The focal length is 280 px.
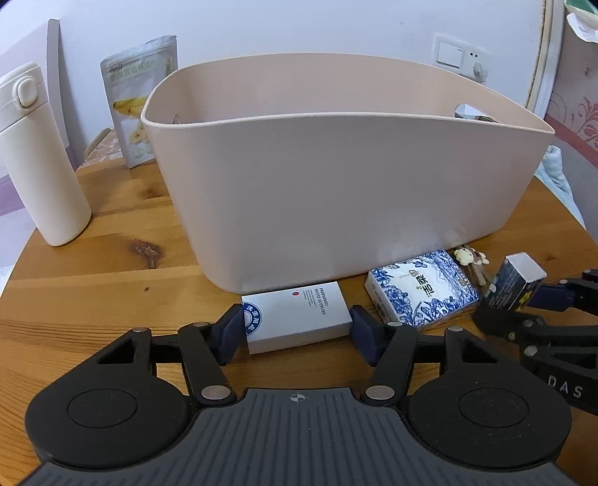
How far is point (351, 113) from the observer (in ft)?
0.289

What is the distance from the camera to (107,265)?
0.194 m

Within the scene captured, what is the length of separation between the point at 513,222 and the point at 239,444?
322mm

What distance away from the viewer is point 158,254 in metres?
0.203

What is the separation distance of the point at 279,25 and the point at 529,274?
0.528 m

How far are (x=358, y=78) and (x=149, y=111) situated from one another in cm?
23.9

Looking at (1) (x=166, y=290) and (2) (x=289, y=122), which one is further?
(1) (x=166, y=290)

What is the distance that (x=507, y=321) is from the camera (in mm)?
130

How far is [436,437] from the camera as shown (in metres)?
0.042

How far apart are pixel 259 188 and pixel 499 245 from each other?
23.1 centimetres

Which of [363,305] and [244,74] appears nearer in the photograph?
[363,305]

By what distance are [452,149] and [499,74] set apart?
2.334ft

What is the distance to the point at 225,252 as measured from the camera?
135mm

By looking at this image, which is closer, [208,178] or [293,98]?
[208,178]

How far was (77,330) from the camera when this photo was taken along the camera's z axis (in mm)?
150

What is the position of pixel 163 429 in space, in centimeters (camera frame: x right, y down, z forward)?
(-2.8, 3.9, 4.4)

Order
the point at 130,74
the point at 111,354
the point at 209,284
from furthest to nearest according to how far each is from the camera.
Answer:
1. the point at 130,74
2. the point at 209,284
3. the point at 111,354

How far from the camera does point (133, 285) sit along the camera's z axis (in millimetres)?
181

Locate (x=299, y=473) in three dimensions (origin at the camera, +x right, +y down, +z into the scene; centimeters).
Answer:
(0.0, 4.1, 3.7)

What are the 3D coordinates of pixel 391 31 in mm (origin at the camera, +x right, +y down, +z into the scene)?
(188, -430, 418)

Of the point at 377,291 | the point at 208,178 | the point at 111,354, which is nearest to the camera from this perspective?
the point at 111,354

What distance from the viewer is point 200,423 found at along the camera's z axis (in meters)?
0.049

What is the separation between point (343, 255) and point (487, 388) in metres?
0.110
